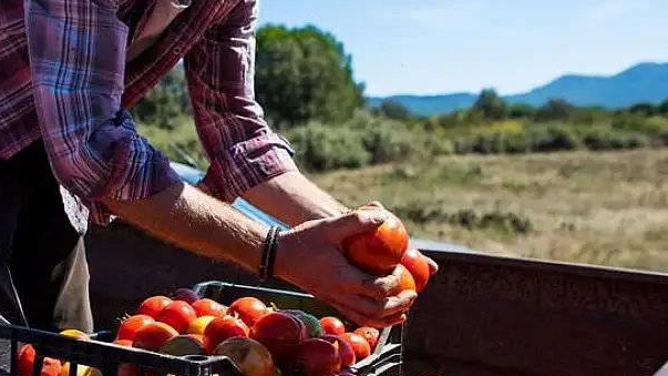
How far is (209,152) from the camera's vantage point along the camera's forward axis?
10.3 feet

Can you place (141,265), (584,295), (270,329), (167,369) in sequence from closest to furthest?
(167,369), (270,329), (584,295), (141,265)

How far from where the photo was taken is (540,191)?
25.0m

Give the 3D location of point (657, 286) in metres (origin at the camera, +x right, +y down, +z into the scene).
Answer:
(1.14, 0.35, 3.46)

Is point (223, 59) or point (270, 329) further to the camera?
point (223, 59)

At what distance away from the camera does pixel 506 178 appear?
2885 centimetres

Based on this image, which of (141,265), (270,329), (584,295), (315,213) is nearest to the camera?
(270,329)

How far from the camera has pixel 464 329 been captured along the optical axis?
3840 mm

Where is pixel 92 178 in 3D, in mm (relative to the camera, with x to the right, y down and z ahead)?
(-556, -23, 2132)

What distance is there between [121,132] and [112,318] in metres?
2.71

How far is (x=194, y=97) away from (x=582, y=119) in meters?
61.0

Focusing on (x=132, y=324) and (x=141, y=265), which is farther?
(x=141, y=265)

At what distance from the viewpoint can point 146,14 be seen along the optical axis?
2586mm

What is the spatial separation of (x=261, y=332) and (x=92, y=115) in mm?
646

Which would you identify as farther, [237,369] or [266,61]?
[266,61]

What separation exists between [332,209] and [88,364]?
3.92ft

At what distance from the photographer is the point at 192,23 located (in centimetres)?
284

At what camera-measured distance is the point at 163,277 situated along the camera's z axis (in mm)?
4468

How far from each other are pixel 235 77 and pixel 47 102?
1041mm

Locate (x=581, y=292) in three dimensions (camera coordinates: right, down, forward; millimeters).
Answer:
(912, 388, 3597)

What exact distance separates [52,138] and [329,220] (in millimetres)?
674

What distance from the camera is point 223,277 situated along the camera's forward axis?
13.7 feet

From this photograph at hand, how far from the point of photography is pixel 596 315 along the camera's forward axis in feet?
11.7
